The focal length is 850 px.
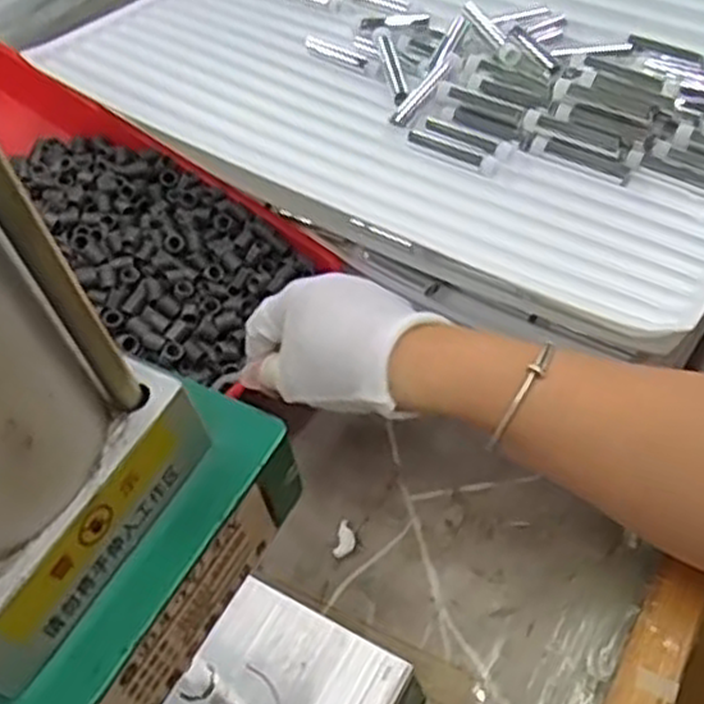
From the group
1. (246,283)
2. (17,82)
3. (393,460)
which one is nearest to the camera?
(393,460)

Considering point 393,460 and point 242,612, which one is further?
point 393,460

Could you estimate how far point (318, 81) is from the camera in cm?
59.6

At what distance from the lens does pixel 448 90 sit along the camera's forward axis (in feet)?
1.815

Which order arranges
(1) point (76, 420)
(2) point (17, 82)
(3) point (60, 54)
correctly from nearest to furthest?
(1) point (76, 420)
(3) point (60, 54)
(2) point (17, 82)

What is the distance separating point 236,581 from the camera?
0.235 m

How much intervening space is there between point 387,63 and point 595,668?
40.5cm

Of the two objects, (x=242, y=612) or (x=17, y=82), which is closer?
(x=242, y=612)

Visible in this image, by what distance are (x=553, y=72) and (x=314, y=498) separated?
31.1 centimetres

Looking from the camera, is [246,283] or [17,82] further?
[17,82]

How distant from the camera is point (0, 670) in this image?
0.186m

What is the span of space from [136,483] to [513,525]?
0.316 metres

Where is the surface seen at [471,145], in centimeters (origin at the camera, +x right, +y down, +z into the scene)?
(7.6, -13.1, 53.0)

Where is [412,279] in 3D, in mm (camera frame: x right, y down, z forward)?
(39, -46, 539)

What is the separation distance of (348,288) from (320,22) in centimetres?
27.8

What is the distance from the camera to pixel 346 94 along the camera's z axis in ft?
1.915

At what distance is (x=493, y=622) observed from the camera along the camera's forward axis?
1.469 feet

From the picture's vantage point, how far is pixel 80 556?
19.6 cm

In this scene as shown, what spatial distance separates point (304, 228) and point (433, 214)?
121mm

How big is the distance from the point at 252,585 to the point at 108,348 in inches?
10.33

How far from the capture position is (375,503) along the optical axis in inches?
19.71

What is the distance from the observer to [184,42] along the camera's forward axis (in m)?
0.639

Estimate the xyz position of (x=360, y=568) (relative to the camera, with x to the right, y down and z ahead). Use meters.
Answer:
(0.005, 0.119, 0.477)
